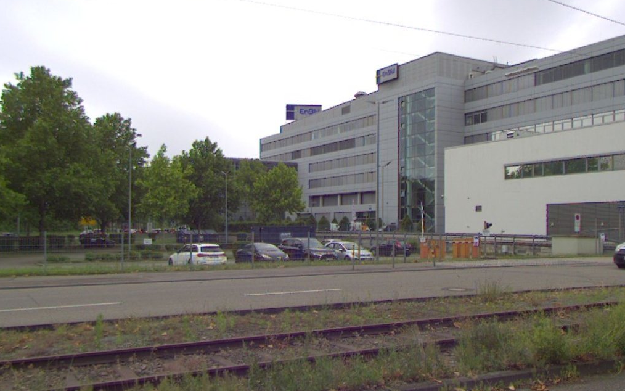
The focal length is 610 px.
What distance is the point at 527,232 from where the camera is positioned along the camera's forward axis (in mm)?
50371

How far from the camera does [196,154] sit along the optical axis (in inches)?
3127

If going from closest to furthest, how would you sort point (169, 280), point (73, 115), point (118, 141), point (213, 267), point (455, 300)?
point (455, 300)
point (169, 280)
point (213, 267)
point (73, 115)
point (118, 141)

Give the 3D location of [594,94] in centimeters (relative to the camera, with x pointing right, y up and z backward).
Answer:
(3691, 1274, -8173)

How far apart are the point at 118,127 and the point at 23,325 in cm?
6958

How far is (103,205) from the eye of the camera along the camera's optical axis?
62.7 m

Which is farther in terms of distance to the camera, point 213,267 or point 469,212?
point 469,212

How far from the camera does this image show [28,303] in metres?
12.0

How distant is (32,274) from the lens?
17767 mm

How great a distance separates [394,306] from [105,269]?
1185cm

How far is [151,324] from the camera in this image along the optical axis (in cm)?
952

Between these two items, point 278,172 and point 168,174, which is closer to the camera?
point 168,174

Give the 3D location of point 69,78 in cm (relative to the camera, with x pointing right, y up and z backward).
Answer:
(-2453, 1128, -6062)

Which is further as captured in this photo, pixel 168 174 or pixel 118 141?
pixel 118 141

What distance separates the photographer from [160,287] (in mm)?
15034

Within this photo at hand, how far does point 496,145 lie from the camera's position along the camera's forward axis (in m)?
63.3

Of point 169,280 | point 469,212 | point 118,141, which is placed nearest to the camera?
point 169,280

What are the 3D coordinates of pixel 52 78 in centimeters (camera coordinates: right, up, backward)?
(-2636, 1130, -6084)

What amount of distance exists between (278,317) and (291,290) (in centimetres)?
448

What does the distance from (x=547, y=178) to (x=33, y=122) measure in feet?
158

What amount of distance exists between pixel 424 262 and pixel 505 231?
99.0ft

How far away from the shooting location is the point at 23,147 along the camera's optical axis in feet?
180

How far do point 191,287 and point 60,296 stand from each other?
3.14 metres
